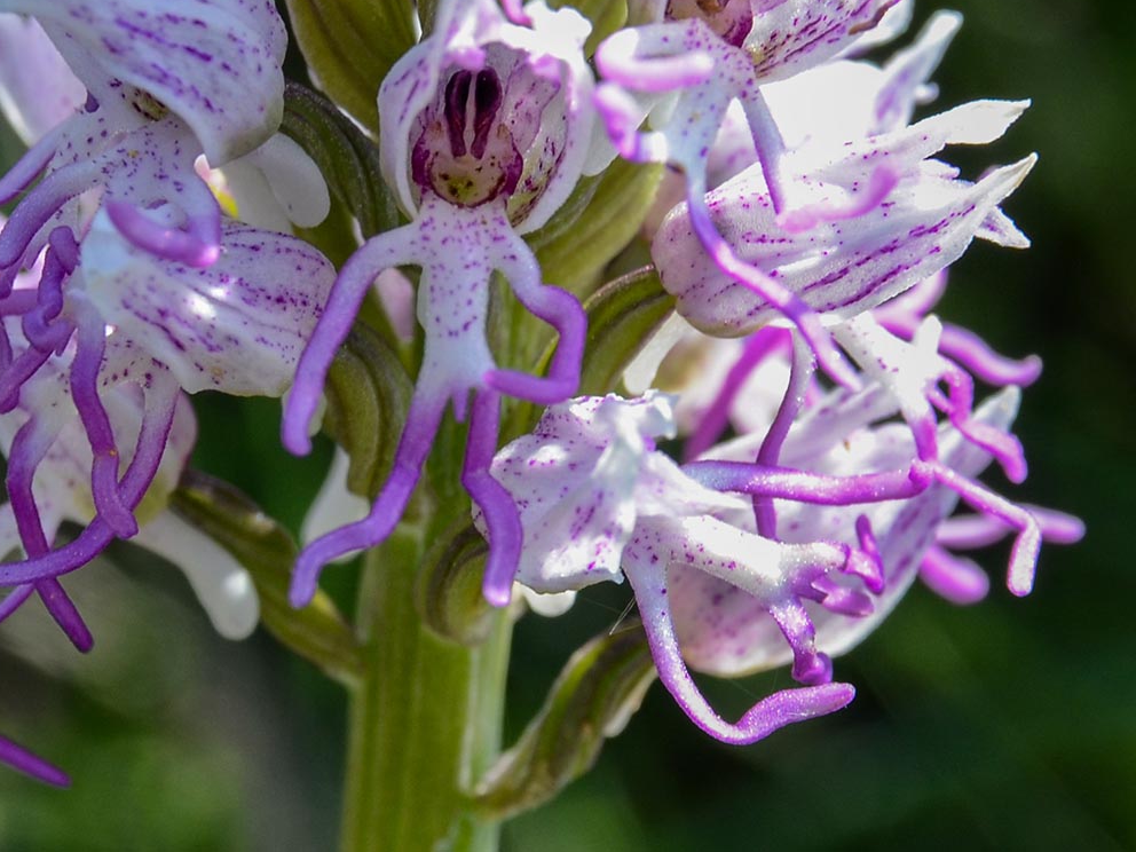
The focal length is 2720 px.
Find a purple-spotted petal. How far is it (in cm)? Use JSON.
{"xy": [845, 243], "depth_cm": 10.9}
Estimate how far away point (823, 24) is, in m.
0.111
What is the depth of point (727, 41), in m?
0.111
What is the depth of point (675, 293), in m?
0.114
